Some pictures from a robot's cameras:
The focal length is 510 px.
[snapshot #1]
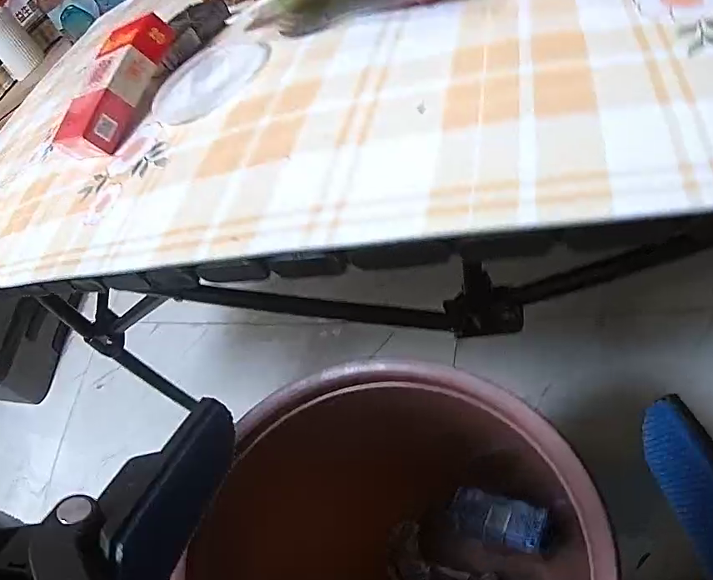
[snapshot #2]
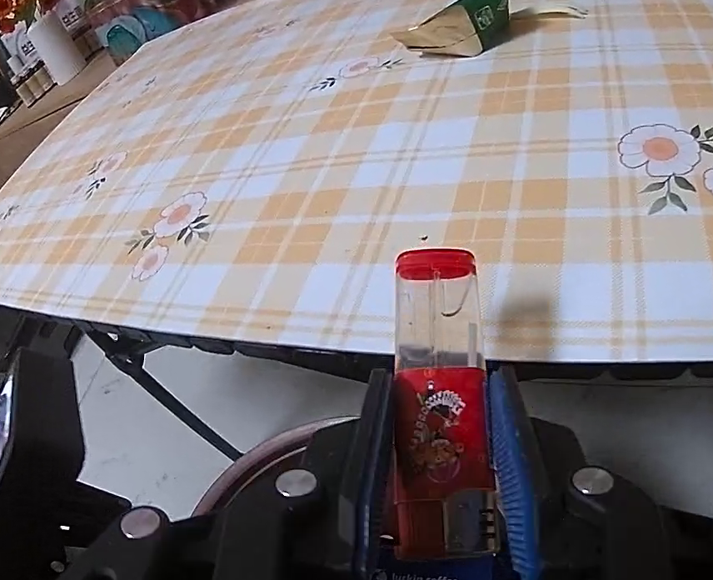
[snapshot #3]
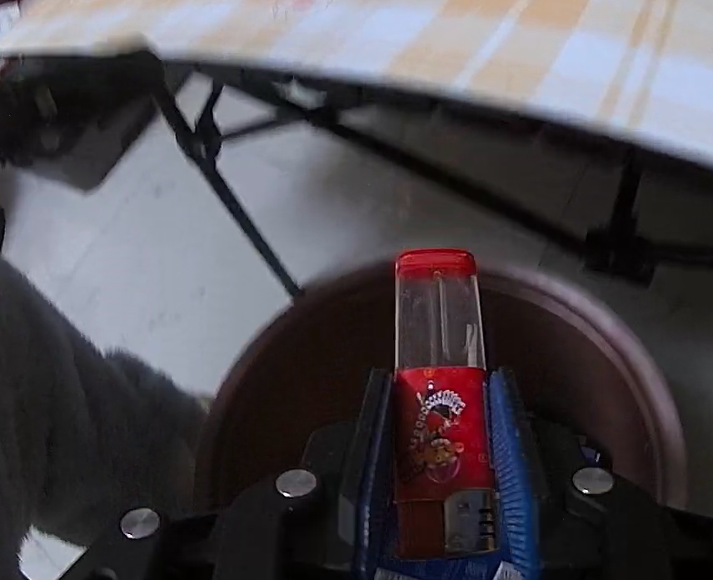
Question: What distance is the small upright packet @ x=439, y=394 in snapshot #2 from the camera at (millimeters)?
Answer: Approximately 116 mm.

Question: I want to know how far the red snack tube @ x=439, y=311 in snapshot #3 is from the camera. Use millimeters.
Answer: Approximately 133 mm.

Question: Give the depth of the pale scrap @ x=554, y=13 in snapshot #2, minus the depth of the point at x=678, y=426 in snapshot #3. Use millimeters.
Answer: 109 mm.

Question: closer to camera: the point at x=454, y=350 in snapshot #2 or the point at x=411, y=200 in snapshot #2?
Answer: The point at x=454, y=350 in snapshot #2.

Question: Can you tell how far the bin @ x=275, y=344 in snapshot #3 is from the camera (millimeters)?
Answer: Approximately 304 mm.

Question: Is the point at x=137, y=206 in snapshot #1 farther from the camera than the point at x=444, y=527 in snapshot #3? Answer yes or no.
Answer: Yes.

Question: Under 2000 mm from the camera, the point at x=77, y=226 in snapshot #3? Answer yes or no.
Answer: Yes.

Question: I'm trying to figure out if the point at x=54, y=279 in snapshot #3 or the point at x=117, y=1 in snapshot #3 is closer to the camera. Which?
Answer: The point at x=117, y=1 in snapshot #3.

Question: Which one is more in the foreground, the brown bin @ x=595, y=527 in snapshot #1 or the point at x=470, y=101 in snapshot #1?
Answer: The point at x=470, y=101 in snapshot #1.

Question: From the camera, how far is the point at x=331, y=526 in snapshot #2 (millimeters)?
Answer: Approximately 75 mm.

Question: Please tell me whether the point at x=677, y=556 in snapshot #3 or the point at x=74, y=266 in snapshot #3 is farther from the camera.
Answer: The point at x=74, y=266 in snapshot #3.

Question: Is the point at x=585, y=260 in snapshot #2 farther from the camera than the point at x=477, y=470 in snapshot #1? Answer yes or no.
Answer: No.

